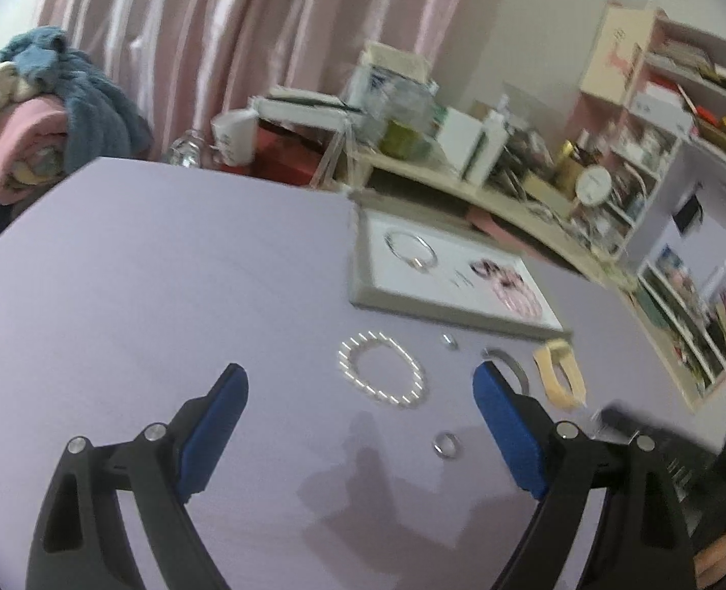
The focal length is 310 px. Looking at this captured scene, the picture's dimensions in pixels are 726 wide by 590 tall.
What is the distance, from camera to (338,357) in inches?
9.51

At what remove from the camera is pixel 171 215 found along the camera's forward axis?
1.008 feet

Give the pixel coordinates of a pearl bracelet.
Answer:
(351,360)

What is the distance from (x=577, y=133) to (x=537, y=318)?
1234mm

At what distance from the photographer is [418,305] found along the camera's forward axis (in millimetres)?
294

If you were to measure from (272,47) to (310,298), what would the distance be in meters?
0.950

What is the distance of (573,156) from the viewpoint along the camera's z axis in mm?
1000

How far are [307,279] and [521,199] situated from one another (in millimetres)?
924

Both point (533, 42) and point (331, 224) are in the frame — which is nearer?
point (331, 224)

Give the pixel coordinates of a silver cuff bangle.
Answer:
(513, 366)

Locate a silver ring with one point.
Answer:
[446, 446]

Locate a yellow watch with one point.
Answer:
[559, 376]

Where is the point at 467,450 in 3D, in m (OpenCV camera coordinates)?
(0.080, 0.120, 0.211)

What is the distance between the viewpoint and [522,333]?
12.99 inches

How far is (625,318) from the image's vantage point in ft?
1.734

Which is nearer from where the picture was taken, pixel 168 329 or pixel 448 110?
pixel 168 329

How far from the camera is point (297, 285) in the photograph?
29.0cm

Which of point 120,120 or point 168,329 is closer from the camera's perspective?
point 168,329

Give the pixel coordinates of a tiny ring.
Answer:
[448,341]

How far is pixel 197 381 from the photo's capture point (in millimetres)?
187

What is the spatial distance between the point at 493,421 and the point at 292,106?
67.2 cm

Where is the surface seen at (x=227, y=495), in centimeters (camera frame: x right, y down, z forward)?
(-7.7, 11.6, 14.1)
